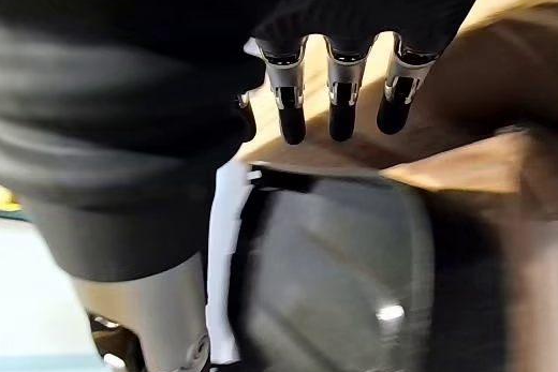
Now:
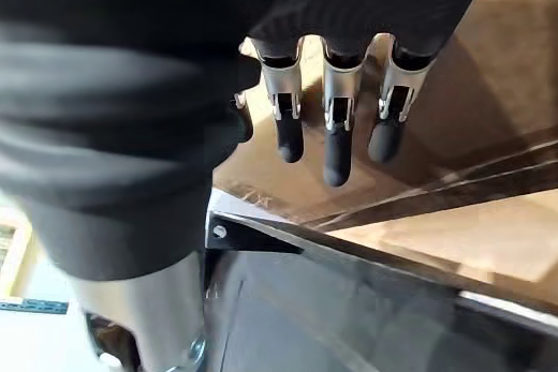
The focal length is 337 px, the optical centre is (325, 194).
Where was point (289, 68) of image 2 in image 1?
on the gripper
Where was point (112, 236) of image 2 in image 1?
on the gripper
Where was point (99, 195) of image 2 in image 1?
on the gripper
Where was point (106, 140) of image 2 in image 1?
on the gripper
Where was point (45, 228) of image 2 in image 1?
on the gripper
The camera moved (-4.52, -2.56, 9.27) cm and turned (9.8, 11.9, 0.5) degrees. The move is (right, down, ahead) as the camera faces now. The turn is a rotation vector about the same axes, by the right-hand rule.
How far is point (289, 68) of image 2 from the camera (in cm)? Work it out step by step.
Same point in image 1: it moves with the camera, so can't triangulate
Depth ≈ 13.1 cm
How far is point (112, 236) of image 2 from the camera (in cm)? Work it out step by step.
Same point in image 1: it moves with the camera, so can't triangulate
Depth ≈ 5.8 cm
